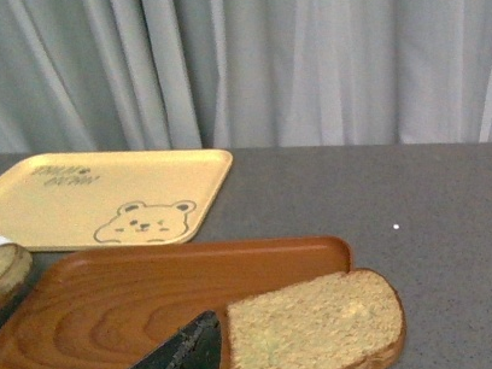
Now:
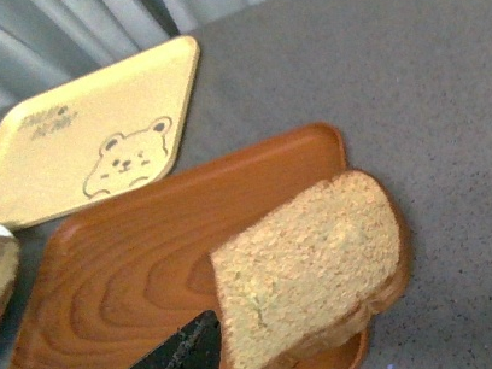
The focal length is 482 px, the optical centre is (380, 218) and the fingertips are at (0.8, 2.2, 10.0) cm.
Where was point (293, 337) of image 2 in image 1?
out of view
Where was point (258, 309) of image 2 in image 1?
[270, 352]
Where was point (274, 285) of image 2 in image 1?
[287, 336]
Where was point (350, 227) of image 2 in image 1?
[361, 306]
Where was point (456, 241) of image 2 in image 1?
[433, 341]
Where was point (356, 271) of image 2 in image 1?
[364, 336]
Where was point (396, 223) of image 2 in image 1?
[399, 309]
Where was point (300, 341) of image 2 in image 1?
out of view
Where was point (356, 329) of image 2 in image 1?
out of view
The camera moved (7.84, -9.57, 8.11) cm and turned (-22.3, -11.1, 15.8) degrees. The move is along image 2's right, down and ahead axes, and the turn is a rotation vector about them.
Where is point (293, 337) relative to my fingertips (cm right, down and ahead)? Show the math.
In image 1: out of view, so can't triangulate
Depth ~ 28.9 cm
Right of the camera = (x - centre x) * depth / focal length = (293 - 380) * 28.9 / 482 = -5.2 cm
Down from the camera = (y - centre y) * depth / focal length = (337 - 218) * 28.9 / 482 = 7.1 cm
Offset = (right, down, depth) - fingertips = (-5.2, 7.1, 28.9) - (0.8, 2.2, 10.0) = (-6.0, 4.9, 18.9) cm
Is that point where the fingertips would close? no
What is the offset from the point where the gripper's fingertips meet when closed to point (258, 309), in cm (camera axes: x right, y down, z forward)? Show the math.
In image 1: (270, 352)
Lens distortion: small
With the camera's turn undone = (270, 352) rotated by (22.3, 11.1, -15.8) degrees = (380, 173)
Disparity in y = 173 - 309 = -136 px
Pixels from centre = 173 - 218 = -45 px
Depth = (focal length * move down - pixels from centre * move ahead) / disparity = (482 * (-9.57) - (-45) * 8.11) / (-136) = (-4612.74 - (-364.95)) / (-136) = -4247.79 / (-136) = 31.2 cm
Right of the camera = (x - centre x) * depth / focal length = (258 - 380) * 31.2 / 482 = -7.9 cm
Down from the camera = (y - centre y) * depth / focal length = (309 - 218) * 31.2 / 482 = 5.9 cm
Offset = (right, down, depth) - fingertips = (-7.9, 5.9, 31.2) - (0.8, 2.2, 10.0) = (-8.7, 3.7, 21.2) cm
Is that point where the fingertips would close? no
